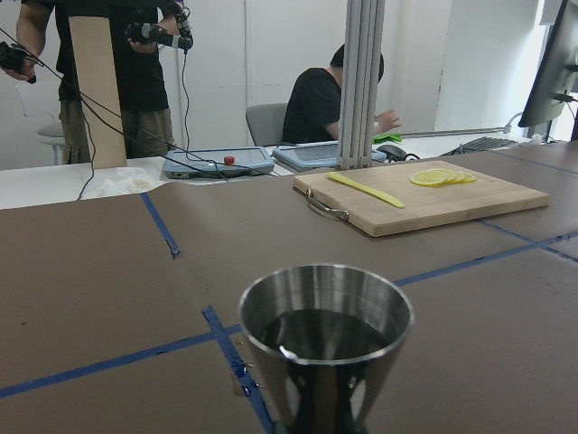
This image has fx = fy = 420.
Input: Could you estimate how far pixel column 148, row 20 is from the camera (centimetres)? Roughly is fine. Spell it out.
Output: one hundred twenty-six centimetres
Input: In this photo, does pixel column 414, row 42 lie less than 100 centimetres from the point the shot was taken from? Reply YES or NO.
Output: NO
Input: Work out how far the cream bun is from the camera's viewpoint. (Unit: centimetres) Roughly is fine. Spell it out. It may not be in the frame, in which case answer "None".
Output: None
Input: Can you tell how far the jigger is from the camera (centimetres)? Roughly is fine. Spell it out. It may not be in the frame, in which case answer "None".
Output: twenty centimetres
